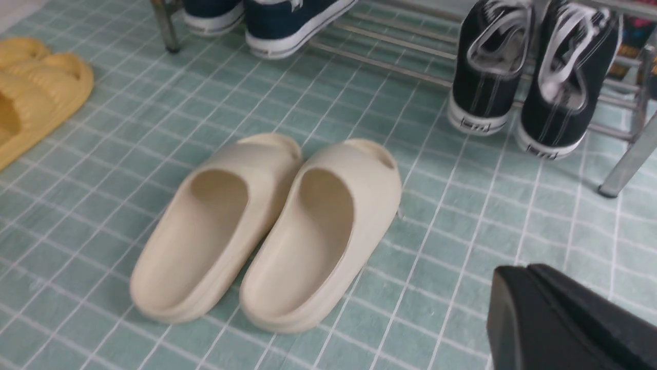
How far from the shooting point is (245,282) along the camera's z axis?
1.482 feet

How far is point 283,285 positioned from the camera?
46.5cm

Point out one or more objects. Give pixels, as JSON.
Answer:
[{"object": "rack", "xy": [390, 64]}]

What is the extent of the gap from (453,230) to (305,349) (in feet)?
0.693

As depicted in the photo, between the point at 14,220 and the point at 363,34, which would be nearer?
the point at 14,220

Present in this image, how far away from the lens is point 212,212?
51.3 cm

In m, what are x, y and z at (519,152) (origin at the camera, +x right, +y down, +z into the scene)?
(0.235, -0.053, 0.605)

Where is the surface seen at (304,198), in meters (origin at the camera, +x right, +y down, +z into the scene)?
(-0.037, 0.005, 0.503)

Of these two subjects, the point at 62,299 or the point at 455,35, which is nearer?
the point at 62,299

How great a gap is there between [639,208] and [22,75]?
2.653 ft

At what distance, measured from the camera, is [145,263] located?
1.528 feet

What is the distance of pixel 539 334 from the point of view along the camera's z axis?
8.6cm

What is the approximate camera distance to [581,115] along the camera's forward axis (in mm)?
469

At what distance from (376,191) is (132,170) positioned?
31.9cm

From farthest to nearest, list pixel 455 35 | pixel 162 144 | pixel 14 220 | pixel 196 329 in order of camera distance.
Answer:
pixel 455 35 → pixel 162 144 → pixel 14 220 → pixel 196 329

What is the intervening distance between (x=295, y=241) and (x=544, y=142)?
0.285m

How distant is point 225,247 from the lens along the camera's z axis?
1.538 feet

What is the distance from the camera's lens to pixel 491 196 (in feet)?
1.835
